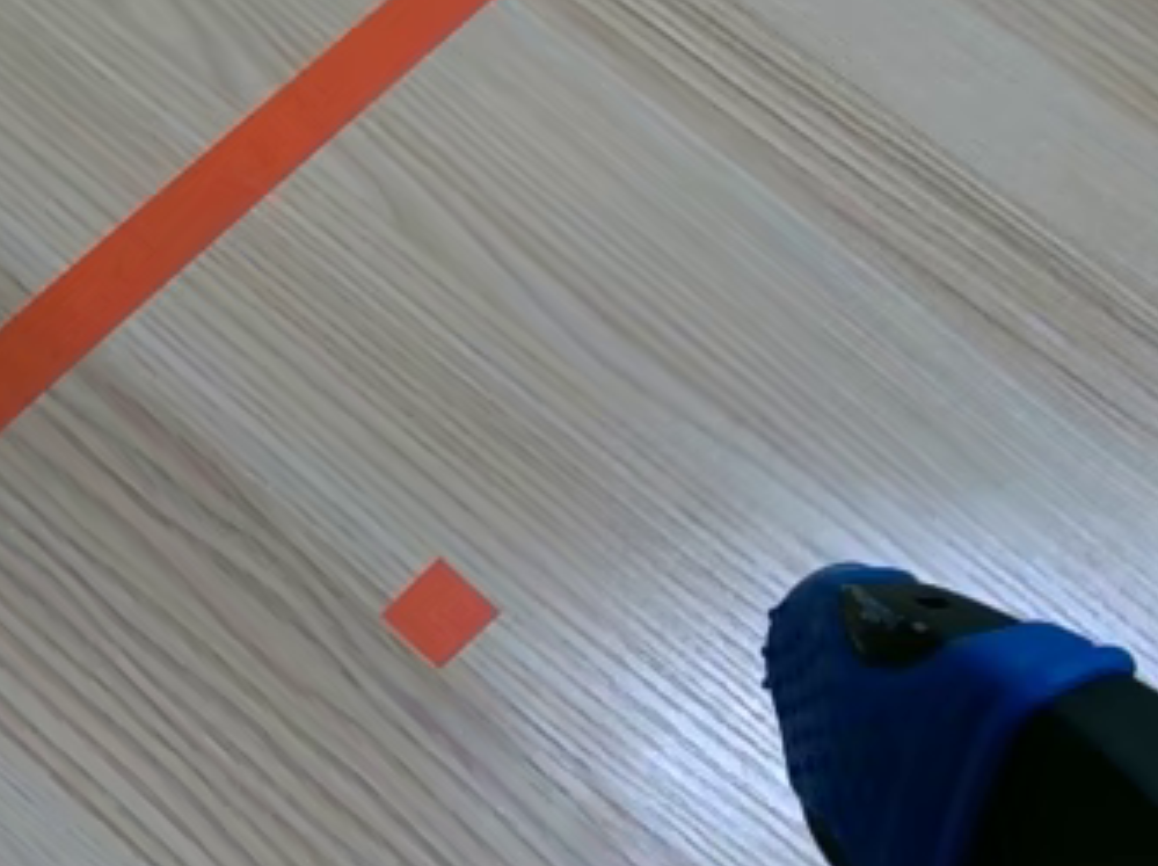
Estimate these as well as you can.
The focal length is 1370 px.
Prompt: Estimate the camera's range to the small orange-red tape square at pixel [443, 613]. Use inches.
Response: About 12 inches from the camera.

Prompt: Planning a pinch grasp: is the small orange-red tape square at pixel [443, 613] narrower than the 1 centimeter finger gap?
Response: no

